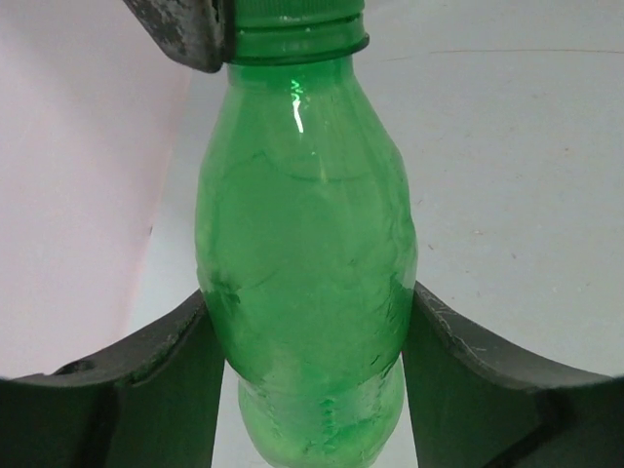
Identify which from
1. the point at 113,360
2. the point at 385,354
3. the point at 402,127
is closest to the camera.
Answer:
the point at 113,360

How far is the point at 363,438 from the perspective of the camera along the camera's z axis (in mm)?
125

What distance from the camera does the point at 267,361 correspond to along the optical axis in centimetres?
10.4

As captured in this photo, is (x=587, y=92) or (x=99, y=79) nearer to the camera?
(x=587, y=92)

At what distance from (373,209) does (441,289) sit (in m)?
0.239

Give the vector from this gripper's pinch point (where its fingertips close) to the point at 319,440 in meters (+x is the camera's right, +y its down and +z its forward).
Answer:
(0.000, 0.042, -0.028)

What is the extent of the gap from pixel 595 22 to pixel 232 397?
47.8cm

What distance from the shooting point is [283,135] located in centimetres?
8.5

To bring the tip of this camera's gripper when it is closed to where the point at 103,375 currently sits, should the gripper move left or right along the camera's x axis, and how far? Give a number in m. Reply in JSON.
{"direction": "left", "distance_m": 0.037}

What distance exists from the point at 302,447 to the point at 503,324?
19.9 cm

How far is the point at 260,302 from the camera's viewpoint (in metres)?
0.096

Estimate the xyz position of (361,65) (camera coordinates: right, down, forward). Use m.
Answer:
(0.046, -0.157, 0.390)

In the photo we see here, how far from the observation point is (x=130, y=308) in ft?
2.400

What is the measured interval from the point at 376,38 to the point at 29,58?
446 mm

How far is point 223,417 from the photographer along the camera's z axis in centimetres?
49.3

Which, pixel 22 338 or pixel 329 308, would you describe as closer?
pixel 329 308

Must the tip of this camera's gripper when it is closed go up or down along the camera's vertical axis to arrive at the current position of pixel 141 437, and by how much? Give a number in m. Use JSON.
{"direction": "down", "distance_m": 0.017}

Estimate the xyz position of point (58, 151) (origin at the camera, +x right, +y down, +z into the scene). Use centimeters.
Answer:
(-35.1, -11.5, 59.0)

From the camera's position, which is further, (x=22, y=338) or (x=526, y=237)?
(x=22, y=338)

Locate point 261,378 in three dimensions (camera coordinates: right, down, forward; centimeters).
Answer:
(-1.3, 3.7, 10.9)

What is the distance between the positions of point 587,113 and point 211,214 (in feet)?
0.840

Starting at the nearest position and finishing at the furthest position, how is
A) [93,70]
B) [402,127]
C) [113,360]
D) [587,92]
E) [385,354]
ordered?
[113,360]
[385,354]
[587,92]
[402,127]
[93,70]

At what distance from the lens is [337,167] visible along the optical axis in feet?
0.285

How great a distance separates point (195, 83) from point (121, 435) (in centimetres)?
64.4

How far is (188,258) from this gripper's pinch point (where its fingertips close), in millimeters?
478

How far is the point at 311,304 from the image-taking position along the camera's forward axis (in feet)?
0.307

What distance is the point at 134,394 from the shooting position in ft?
0.226
